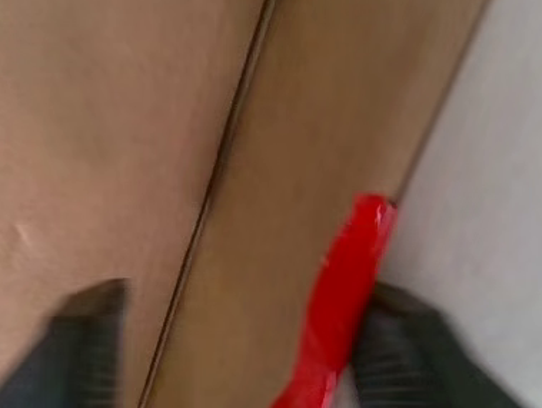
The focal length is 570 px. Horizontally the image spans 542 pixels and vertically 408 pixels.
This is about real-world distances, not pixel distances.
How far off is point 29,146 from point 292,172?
0.047 metres

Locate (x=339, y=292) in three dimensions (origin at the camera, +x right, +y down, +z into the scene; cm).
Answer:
(1.0, 1.3, 8.2)

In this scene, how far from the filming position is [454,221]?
0.089 m

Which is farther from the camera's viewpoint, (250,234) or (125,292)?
(250,234)

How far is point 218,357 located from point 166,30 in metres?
0.067

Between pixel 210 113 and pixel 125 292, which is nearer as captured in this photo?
pixel 125 292

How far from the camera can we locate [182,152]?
118 millimetres

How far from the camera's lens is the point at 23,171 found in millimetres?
93

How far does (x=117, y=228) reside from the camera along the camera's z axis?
0.113 meters

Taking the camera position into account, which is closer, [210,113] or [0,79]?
[0,79]

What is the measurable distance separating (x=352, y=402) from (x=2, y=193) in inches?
2.62

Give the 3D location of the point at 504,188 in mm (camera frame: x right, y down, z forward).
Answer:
(34, -2, 87)

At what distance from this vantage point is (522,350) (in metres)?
0.085

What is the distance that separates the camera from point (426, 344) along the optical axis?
73mm

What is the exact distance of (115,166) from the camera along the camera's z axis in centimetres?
10.7

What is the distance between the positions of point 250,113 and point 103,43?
3.5 centimetres

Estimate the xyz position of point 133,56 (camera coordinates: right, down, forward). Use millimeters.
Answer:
(-25, -26, 101)

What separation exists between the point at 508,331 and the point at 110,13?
8.0cm

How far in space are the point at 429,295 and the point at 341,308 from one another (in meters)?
0.015

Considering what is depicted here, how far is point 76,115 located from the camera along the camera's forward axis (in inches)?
3.79

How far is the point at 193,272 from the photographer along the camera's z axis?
13.1 cm
